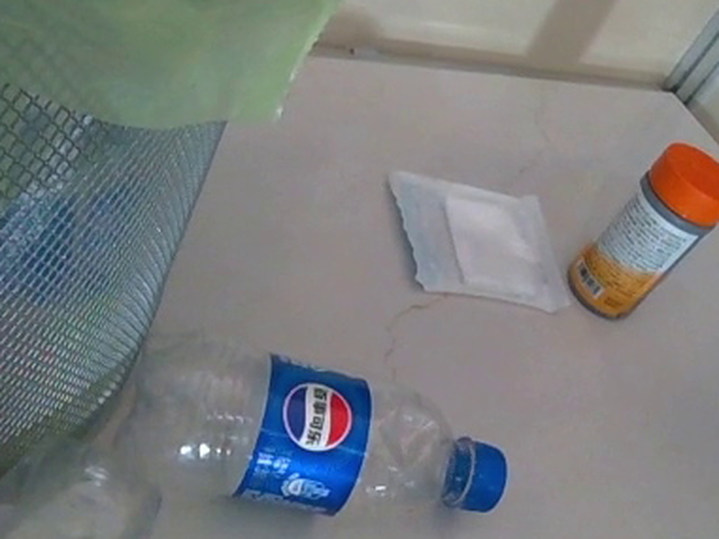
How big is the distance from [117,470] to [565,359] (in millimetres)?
271

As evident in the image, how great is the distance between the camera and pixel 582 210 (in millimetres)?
544

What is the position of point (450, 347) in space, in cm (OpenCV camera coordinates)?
(5.0, 4.3, 40.3)

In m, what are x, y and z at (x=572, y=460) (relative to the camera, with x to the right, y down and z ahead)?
(0.113, 0.101, 0.379)

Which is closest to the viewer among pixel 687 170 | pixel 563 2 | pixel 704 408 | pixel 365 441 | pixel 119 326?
pixel 119 326

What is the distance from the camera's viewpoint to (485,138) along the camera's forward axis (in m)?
0.560

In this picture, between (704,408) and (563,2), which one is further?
(563,2)

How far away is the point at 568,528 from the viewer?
0.348 meters

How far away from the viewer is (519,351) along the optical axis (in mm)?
421

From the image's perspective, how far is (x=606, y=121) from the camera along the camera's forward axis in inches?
25.82

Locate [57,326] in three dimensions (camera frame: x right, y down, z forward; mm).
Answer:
(-85, 17, 216)

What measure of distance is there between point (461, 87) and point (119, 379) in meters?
0.406

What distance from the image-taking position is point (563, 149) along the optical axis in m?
0.593

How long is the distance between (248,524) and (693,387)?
0.998 feet

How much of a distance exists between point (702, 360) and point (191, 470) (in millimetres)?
359

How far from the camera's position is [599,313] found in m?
0.466

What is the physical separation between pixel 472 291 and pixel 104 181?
0.286 m

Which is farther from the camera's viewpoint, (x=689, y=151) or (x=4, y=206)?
(x=689, y=151)

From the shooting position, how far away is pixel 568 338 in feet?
1.454

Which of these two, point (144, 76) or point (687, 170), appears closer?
point (144, 76)

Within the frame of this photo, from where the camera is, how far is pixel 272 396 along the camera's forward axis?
0.274 metres

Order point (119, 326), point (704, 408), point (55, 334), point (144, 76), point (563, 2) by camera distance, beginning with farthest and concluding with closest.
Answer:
1. point (563, 2)
2. point (704, 408)
3. point (119, 326)
4. point (55, 334)
5. point (144, 76)

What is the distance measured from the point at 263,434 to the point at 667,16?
2.144 feet
